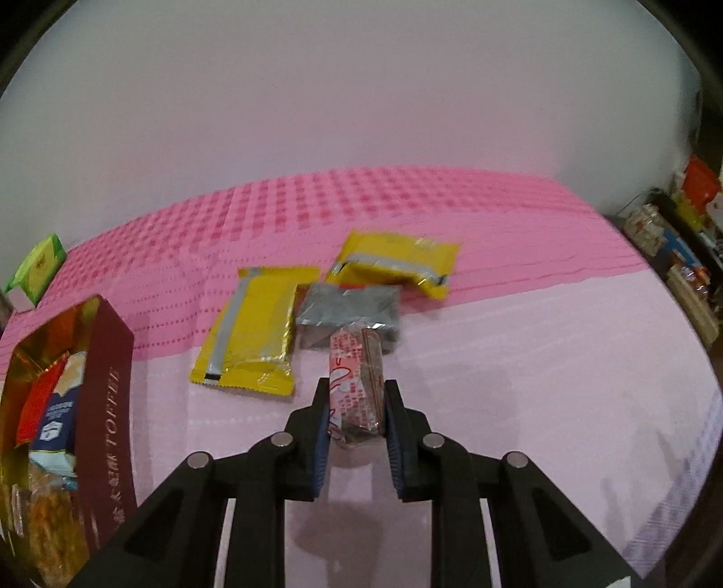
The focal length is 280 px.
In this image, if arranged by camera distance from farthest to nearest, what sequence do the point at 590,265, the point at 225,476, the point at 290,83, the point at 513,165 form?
the point at 513,165 → the point at 290,83 → the point at 590,265 → the point at 225,476

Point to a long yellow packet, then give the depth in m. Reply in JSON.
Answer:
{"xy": [253, 330], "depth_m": 0.172}

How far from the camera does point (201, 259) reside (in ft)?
0.838

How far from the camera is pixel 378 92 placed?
0.312m

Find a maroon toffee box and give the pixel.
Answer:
(106,407)

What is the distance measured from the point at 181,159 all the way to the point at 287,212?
219 millimetres

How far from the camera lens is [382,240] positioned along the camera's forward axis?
0.228 meters

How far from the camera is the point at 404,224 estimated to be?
28.3 centimetres

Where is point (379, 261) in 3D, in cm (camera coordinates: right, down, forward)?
(1.7, -3.8, 20.6)

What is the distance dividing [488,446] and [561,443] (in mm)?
55

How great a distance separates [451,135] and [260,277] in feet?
1.305

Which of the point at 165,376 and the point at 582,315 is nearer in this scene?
the point at 165,376

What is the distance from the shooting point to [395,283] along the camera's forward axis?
21.2 cm

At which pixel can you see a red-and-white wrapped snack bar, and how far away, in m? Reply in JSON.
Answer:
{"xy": [355, 376], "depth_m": 0.107}

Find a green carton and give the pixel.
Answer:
(39, 267)

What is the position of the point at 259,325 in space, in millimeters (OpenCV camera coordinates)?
(-63, 9, 173)

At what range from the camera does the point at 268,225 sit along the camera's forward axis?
11.44 inches

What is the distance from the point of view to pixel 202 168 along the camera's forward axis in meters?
0.339

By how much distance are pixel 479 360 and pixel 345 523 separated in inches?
5.18

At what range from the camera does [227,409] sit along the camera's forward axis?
0.153 metres

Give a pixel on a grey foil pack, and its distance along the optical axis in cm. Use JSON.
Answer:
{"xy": [350, 305], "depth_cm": 17.2}

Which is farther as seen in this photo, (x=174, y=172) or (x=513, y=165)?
(x=513, y=165)
